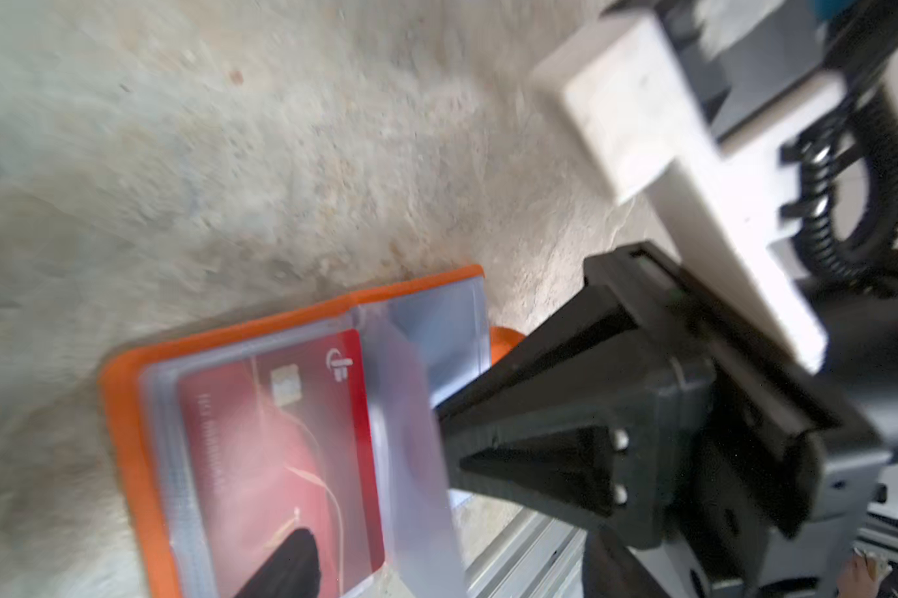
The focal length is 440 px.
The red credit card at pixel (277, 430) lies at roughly 0.133 m from the camera.
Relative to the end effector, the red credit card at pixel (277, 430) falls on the left.
